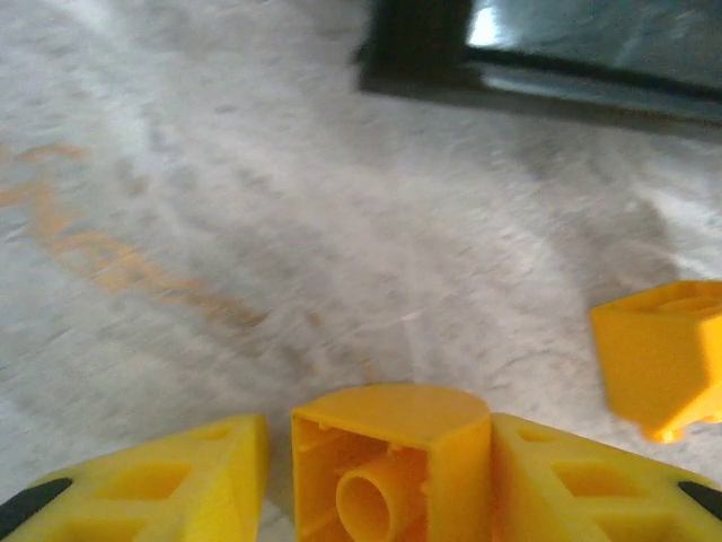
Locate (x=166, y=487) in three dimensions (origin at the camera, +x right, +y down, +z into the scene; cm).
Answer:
(-3.3, 3.5, 7.1)

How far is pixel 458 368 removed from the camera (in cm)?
10.6

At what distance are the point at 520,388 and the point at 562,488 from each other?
50 millimetres

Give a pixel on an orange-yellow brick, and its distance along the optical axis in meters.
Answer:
(394, 480), 0.074 meters

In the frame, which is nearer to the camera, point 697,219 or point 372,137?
point 372,137

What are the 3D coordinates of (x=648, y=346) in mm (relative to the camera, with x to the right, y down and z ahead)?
(62, 16, 96)

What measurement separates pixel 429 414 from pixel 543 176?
0.068 m

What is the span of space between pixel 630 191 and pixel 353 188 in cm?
7.5

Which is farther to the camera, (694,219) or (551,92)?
(694,219)

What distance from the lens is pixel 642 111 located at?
81 millimetres

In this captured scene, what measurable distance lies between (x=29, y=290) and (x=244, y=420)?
1.95 inches

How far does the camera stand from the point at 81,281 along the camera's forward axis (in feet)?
0.289

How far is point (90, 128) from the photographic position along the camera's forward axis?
89 millimetres

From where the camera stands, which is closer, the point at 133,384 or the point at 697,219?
the point at 133,384

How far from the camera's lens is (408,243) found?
0.103 metres

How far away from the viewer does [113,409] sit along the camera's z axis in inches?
3.51

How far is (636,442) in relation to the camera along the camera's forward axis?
117 mm

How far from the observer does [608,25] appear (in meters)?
0.071
